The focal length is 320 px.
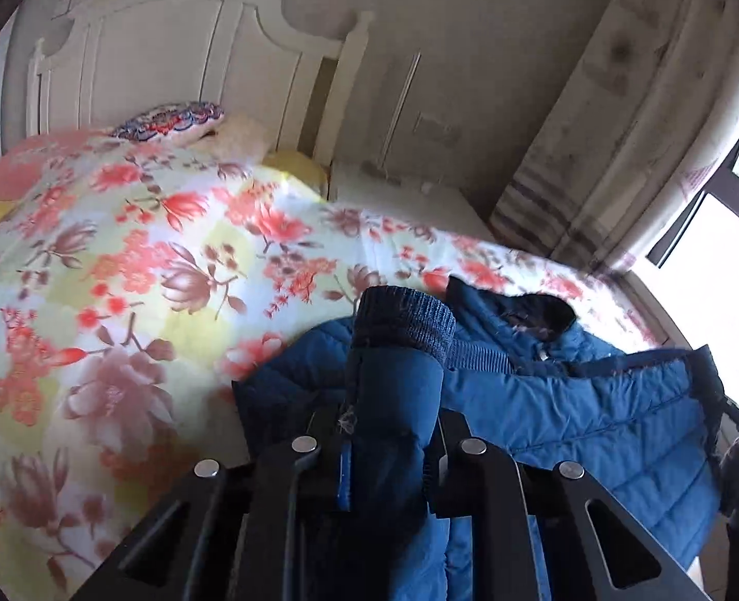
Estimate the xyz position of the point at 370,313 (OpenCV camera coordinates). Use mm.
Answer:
(0, 4, 105)

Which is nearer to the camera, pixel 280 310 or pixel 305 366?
pixel 305 366

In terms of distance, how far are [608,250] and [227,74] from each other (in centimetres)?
122.3

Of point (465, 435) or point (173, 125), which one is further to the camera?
point (173, 125)

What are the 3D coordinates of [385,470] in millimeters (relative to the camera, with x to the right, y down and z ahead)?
(4, 46, 78)

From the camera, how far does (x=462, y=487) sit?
0.226 feet

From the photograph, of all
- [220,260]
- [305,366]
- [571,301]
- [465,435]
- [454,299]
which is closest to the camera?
[465,435]

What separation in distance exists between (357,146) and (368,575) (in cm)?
115.5

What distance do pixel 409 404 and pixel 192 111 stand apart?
0.934 m

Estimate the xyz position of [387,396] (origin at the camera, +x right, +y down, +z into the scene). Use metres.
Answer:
(0.005, 0.028, 0.090)

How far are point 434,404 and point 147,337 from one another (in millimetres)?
197

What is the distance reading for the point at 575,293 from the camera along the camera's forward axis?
1.666 feet

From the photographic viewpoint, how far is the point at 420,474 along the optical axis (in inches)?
3.10

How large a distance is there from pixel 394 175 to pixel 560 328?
893 mm

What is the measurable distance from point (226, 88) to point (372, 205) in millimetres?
661

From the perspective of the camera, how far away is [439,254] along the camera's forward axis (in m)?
0.444

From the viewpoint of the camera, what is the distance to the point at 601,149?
2.299 ft

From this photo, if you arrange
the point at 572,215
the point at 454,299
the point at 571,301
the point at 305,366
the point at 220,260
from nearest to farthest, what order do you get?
the point at 305,366
the point at 220,260
the point at 454,299
the point at 571,301
the point at 572,215

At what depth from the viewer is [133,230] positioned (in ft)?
0.741

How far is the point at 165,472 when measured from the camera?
0.141 meters

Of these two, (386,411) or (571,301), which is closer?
(386,411)

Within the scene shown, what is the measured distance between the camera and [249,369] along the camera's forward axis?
231 millimetres

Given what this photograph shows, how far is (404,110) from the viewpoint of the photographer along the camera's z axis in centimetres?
96.7
